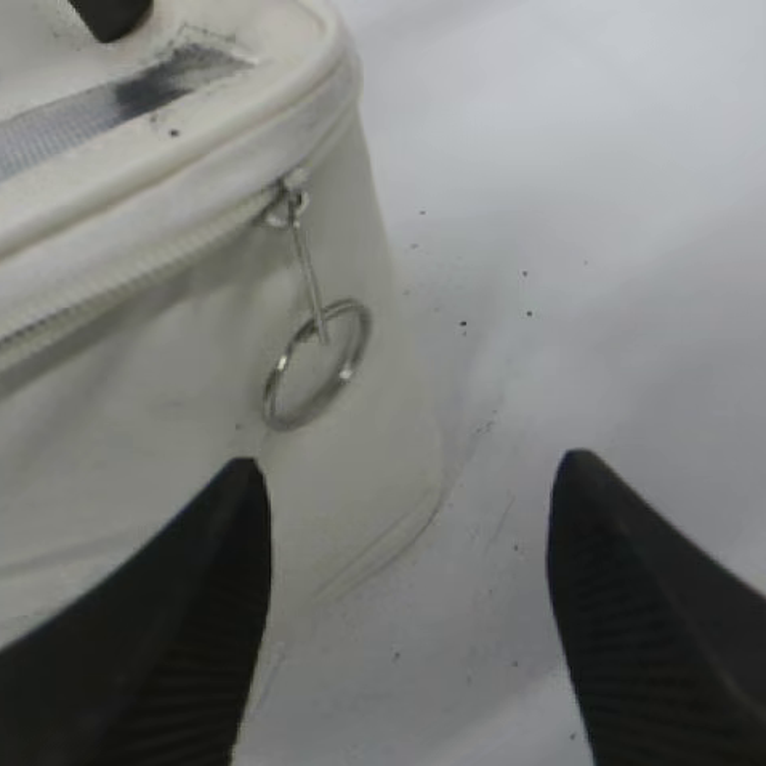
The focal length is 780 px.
Measured from the fingertips, the bag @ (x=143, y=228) is 6 cm away.
